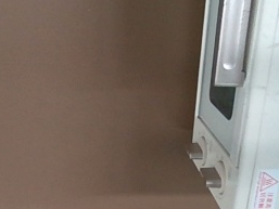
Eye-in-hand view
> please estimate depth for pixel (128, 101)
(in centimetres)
59.5 centimetres
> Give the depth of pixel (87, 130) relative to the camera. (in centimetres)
59.9 centimetres
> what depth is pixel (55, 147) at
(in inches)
23.5 inches
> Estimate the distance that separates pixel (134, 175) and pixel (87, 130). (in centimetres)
10.4 centimetres
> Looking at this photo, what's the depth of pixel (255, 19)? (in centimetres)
37.7 centimetres
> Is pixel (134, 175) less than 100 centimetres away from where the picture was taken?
yes
